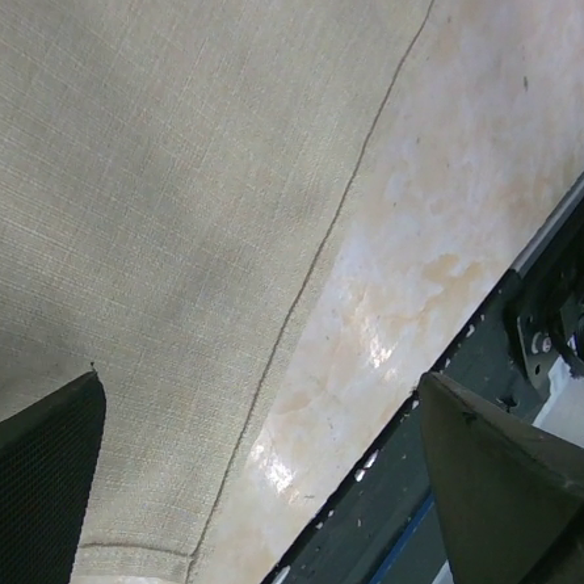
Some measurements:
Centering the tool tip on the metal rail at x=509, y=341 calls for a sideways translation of 144 mm right.
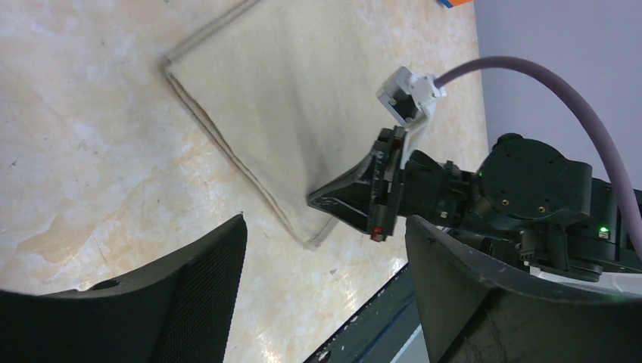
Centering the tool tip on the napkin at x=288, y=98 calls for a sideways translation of 42 mm left.
